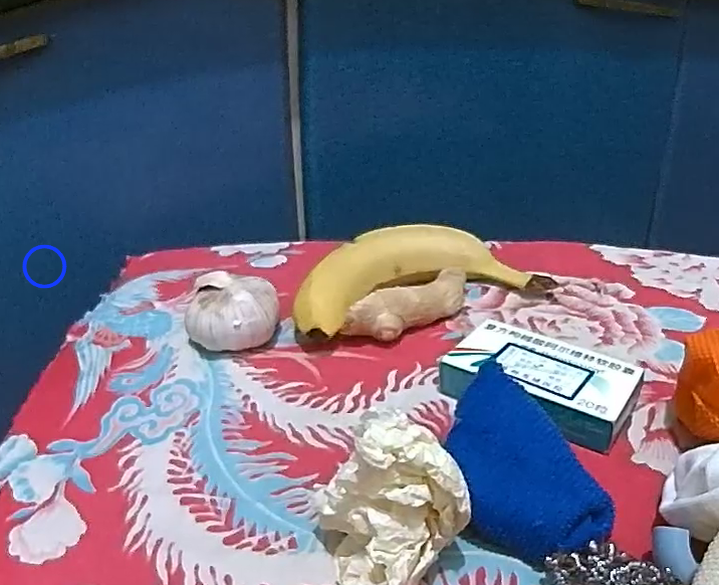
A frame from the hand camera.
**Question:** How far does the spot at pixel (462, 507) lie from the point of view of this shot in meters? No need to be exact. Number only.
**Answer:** 0.19

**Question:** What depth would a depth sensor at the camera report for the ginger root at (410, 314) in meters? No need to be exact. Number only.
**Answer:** 0.35

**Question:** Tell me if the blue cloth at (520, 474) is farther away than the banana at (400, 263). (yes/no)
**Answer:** No

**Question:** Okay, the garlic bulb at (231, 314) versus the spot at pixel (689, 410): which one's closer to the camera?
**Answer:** spot at pixel (689, 410)

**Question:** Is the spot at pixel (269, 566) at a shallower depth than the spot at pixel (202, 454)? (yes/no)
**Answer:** Yes

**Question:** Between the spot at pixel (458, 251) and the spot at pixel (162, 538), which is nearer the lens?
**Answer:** spot at pixel (162, 538)

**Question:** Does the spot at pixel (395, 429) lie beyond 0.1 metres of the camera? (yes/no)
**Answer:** Yes

